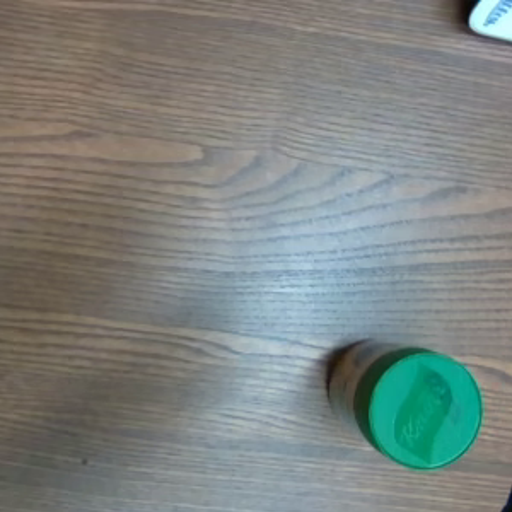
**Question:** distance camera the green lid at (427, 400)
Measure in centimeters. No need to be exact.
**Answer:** 30

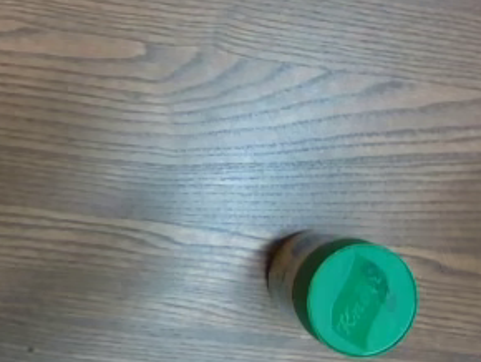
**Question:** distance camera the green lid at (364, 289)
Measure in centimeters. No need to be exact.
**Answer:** 30

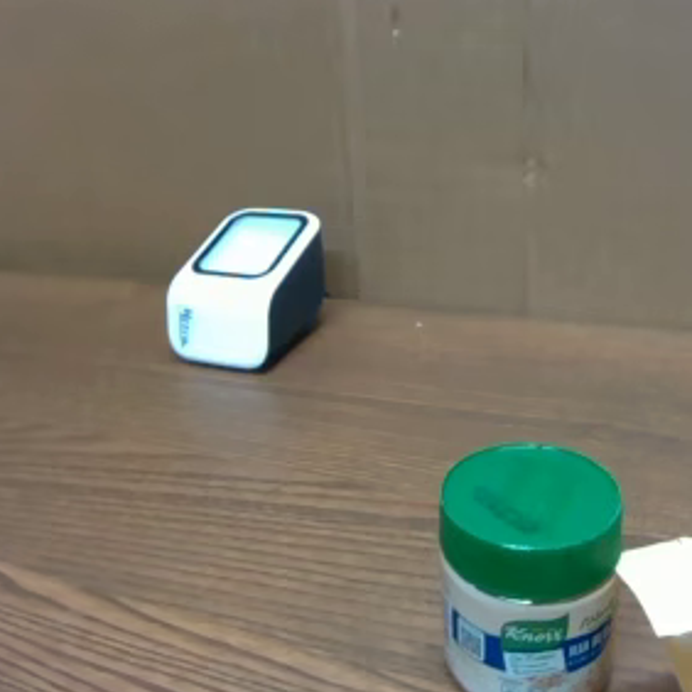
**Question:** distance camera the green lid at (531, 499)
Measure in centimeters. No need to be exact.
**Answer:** 29

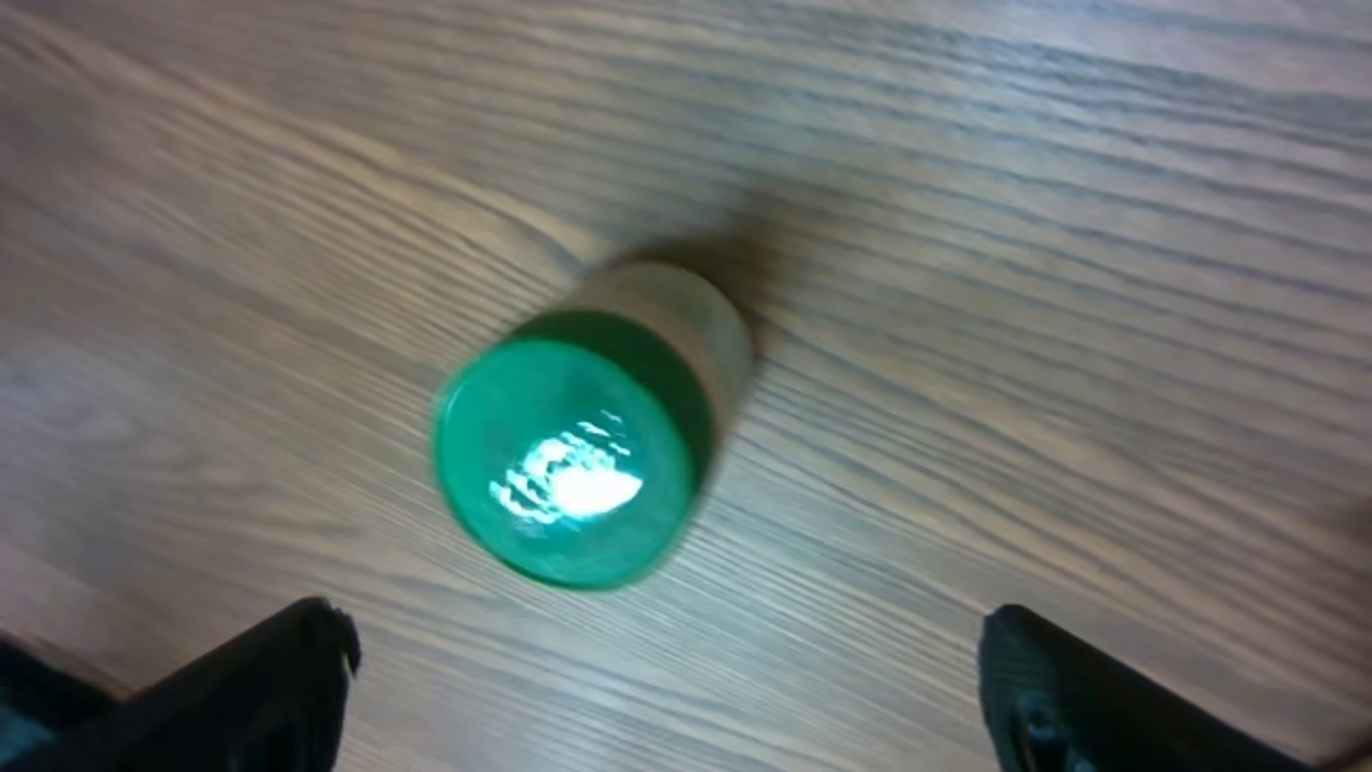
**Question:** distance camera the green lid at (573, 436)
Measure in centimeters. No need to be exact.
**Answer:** 15

